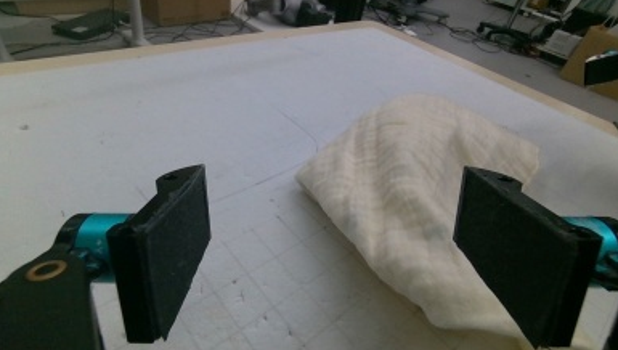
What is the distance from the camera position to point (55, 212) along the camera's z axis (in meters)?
0.197

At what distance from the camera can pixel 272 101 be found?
33.7cm

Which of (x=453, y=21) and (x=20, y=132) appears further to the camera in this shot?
(x=453, y=21)

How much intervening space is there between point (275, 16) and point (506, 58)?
1.860 meters

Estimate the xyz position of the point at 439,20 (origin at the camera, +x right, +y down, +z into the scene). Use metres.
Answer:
(1.243, -1.485, 3.337)

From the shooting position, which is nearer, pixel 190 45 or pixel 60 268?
pixel 60 268

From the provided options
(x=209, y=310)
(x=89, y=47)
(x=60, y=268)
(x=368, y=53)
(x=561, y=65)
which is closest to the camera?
(x=60, y=268)

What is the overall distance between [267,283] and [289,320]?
0.92 inches

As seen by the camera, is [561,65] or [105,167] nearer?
[105,167]

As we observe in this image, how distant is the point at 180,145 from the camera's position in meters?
0.264

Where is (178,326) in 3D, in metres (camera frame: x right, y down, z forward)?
(-0.061, 0.071, 0.162)

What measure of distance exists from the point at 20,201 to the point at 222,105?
0.557 feet

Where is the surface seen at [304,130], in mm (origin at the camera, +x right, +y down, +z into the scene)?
(-5, -39, 308)

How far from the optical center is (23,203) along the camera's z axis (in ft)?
0.651

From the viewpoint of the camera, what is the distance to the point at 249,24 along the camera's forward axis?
2336 mm

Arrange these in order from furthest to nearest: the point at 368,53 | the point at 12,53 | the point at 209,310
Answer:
1. the point at 12,53
2. the point at 368,53
3. the point at 209,310

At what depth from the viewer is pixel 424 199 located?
192 mm

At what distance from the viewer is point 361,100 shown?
0.373m

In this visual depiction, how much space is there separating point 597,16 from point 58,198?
146.21 inches

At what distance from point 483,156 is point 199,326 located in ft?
0.686

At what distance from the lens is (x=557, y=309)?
68mm

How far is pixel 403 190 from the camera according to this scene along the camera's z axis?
196mm
